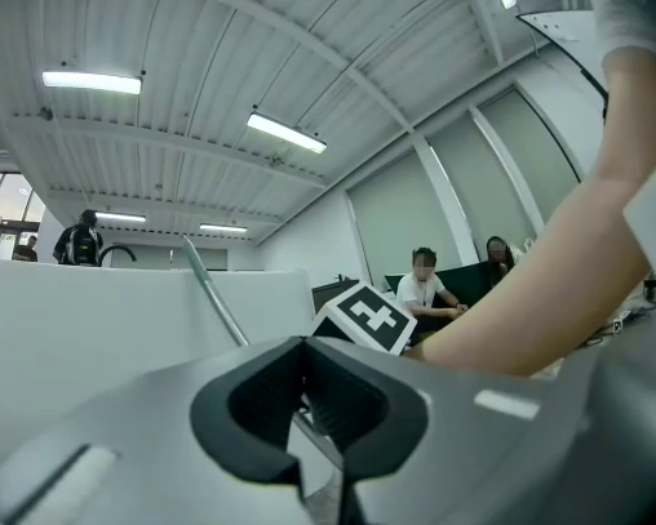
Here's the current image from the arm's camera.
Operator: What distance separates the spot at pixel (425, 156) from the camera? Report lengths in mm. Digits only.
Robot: 2505
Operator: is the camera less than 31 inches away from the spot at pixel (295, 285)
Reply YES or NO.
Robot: YES
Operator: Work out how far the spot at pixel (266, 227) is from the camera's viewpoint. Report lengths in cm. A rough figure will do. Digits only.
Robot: 498
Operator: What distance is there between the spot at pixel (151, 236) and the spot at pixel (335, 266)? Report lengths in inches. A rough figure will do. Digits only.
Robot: 186
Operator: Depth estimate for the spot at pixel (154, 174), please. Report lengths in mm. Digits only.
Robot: 2287
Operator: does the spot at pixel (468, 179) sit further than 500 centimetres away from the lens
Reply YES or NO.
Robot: NO
